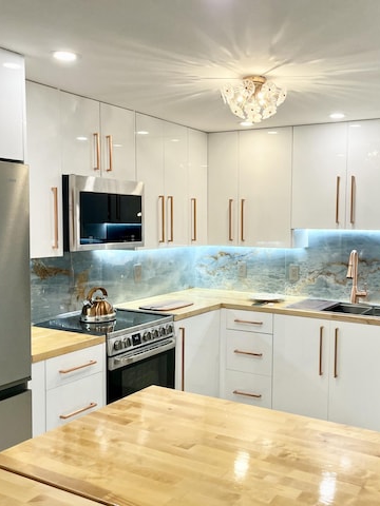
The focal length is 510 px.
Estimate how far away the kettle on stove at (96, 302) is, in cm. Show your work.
Edge pixels: (98, 286), (98, 322)
Physical span ≈ 22.9 cm
Span in the image = 322 - 286 = 36 px
Depth = focal length * physical span / span in the image = 510 * 22.9 / 36 = 324.4 cm
